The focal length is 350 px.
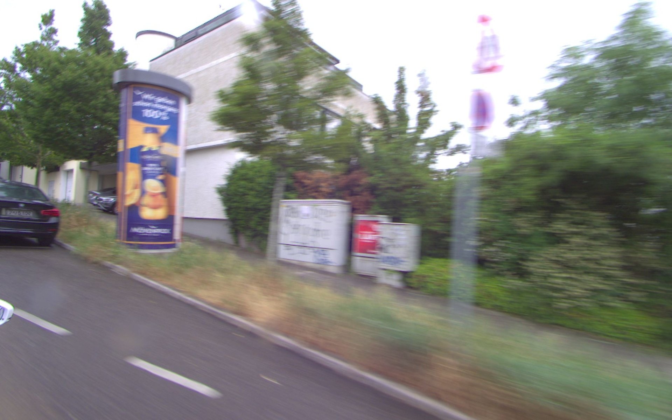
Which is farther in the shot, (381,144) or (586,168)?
(381,144)

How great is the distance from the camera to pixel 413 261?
25.5 ft

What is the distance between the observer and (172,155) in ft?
26.1

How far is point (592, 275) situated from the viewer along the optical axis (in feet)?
19.9

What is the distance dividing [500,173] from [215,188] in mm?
9418

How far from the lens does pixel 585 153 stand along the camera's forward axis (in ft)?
19.7

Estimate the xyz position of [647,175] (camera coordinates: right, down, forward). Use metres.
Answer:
(4.56, -0.62, 5.08)

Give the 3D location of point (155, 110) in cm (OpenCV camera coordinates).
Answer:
(-402, -231, 763)

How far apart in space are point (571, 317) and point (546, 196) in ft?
7.70

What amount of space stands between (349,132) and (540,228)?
4716 millimetres

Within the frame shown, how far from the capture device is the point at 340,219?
8710 millimetres

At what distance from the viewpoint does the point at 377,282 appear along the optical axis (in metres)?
8.02

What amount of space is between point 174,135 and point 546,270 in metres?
8.22

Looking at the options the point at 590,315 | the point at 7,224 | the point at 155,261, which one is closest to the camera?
the point at 590,315

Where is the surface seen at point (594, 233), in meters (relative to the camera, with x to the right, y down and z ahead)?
(4.51, 0.24, 6.05)

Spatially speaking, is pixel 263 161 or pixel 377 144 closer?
pixel 263 161

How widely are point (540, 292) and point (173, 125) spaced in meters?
8.32

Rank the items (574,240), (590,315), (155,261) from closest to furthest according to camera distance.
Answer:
(590,315), (574,240), (155,261)

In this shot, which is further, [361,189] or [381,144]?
[361,189]

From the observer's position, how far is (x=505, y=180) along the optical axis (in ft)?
24.2

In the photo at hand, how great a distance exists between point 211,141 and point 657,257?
1244 cm

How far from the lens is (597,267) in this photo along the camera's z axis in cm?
588

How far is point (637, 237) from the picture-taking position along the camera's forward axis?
6892 mm
